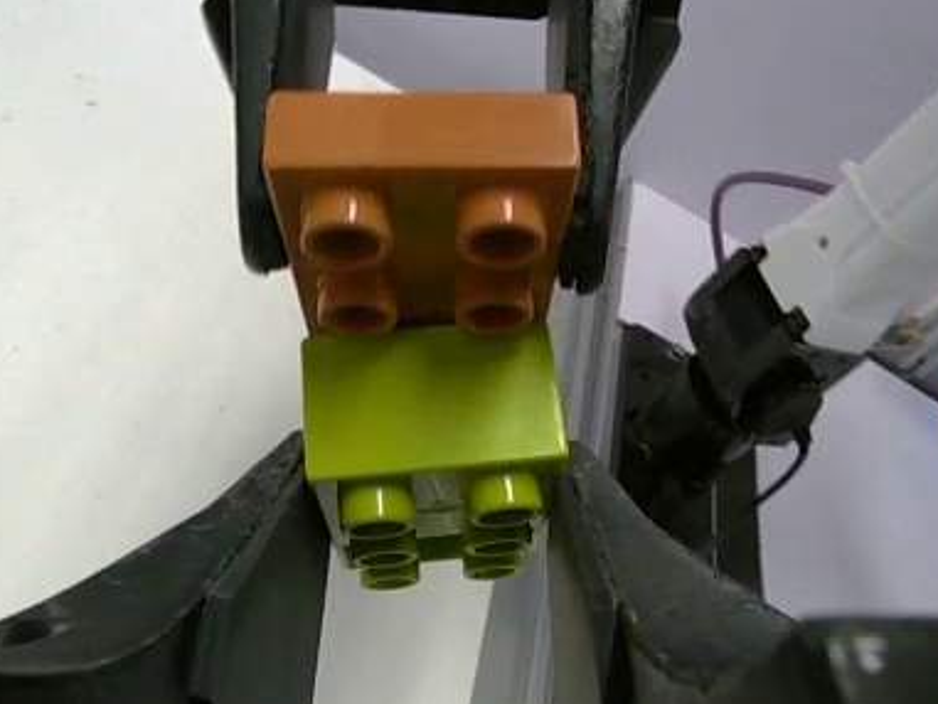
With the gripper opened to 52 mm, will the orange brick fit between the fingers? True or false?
true

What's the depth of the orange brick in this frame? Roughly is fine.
Its depth is about 101 mm.

